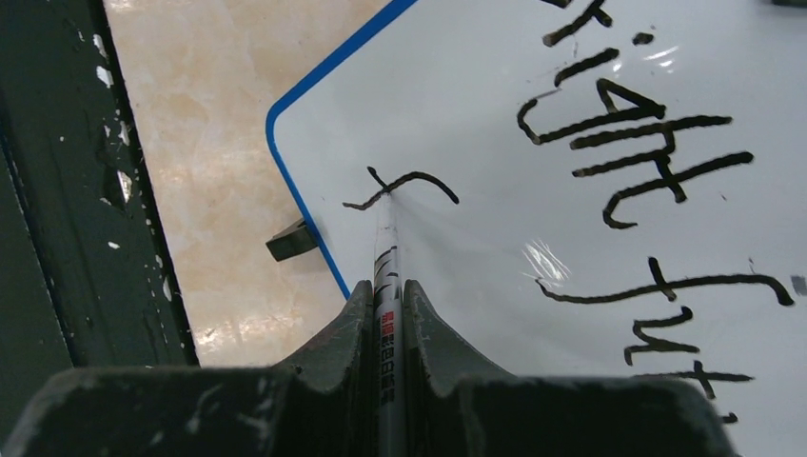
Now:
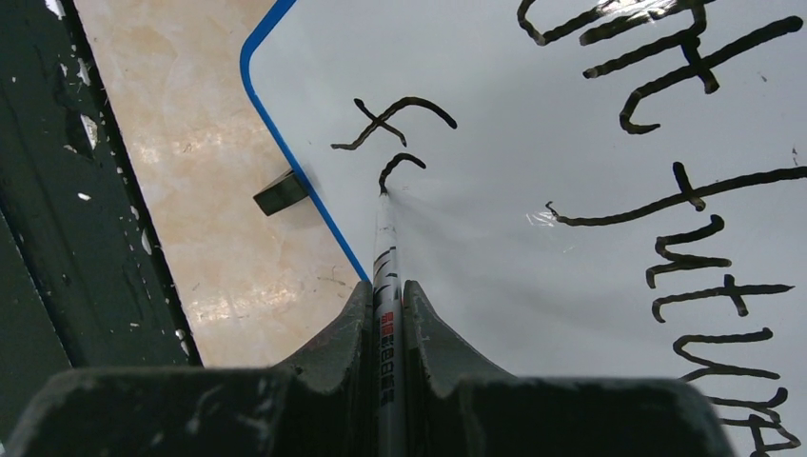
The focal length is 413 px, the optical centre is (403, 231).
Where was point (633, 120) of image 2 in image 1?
[614, 217]
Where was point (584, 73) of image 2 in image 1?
[573, 173]
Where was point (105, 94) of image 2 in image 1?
[141, 153]
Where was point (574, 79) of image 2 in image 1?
[564, 176]
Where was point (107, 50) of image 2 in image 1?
[146, 114]
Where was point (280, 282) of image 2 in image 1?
[291, 331]
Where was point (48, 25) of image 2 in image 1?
[97, 92]
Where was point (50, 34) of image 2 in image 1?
[98, 100]
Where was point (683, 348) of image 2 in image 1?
hidden
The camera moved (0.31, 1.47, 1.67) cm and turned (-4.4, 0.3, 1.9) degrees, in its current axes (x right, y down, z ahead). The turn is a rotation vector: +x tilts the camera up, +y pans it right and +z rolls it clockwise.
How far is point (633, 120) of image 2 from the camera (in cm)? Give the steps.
In image 1: (614, 217)
Lens distortion: small
Without the rotation = (614, 217) rotated by (4.4, -0.3, -1.9) degrees = (611, 178)
Disparity in y = 178 - 120 = 58 px
Pixels from centre = 178 - 231 = -53 px
Depth = (focal length · move down - pixels from centre · move ahead) / disparity = (413 · 1.47 - (-53) · 1.67) / 58 = (607.11 - (-88.51)) / 58 = 695.62 / 58 = 12.0 cm
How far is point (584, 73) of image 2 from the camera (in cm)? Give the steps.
In image 1: (573, 173)
Lens distortion: small
Without the rotation = (573, 173) rotated by (4.4, -0.3, -1.9) degrees = (570, 135)
Disparity in y = 135 - 73 = 62 px
Pixels from centre = 135 - 231 = -96 px
Depth = (focal length · move down - pixels from centre · move ahead) / disparity = (413 · 1.47 - (-96) · 1.67) / 62 = (607.11 - (-160.32)) / 62 = 767.43 / 62 = 12.4 cm
